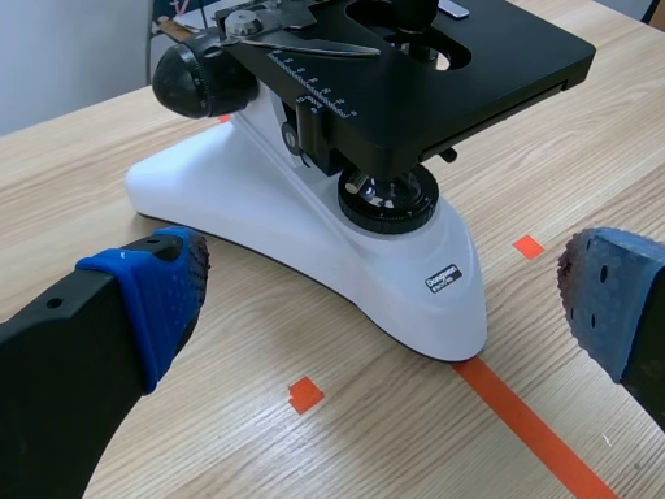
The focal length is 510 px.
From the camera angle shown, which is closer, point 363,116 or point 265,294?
point 363,116

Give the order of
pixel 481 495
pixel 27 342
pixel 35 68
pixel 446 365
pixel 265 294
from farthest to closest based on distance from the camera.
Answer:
pixel 35 68 > pixel 265 294 > pixel 446 365 > pixel 481 495 > pixel 27 342

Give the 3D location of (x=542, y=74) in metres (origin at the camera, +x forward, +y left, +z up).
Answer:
(0.228, -0.095, 0.079)

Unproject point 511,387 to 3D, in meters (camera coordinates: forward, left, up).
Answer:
(0.327, -0.116, -0.090)

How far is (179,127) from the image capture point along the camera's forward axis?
0.504m

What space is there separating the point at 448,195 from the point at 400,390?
19.0 cm

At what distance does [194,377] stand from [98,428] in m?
0.252

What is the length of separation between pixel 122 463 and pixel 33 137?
34.6 centimetres

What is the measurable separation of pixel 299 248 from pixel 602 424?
22.3 cm

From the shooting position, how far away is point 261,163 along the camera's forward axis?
372 mm

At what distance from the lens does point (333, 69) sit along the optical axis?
0.233m

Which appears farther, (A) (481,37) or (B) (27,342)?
(A) (481,37)

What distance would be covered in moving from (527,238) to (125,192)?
34.2 centimetres

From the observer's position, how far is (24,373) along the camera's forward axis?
0.236 feet

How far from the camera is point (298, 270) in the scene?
0.366m

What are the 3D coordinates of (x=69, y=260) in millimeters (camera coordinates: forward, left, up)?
(395, 202, -8)

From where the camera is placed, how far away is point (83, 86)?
53.17 inches

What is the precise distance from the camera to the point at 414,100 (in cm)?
21.7

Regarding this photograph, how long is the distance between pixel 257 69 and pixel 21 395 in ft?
0.699

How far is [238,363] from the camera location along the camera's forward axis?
13.33 inches

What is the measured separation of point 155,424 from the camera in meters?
0.312

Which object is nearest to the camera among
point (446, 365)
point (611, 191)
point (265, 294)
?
point (446, 365)

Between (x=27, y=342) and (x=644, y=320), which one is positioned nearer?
(x=27, y=342)
